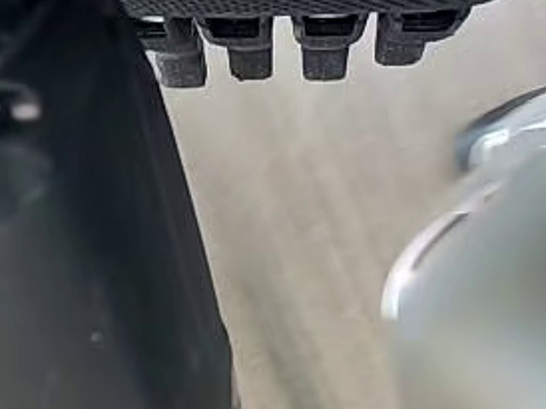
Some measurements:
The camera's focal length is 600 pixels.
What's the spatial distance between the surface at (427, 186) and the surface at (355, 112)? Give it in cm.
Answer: 12 centimetres.
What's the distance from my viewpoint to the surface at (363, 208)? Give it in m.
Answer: 0.71 metres.
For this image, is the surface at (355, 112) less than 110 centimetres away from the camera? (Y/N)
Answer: Y.
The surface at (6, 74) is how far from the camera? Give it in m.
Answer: 0.04 metres.
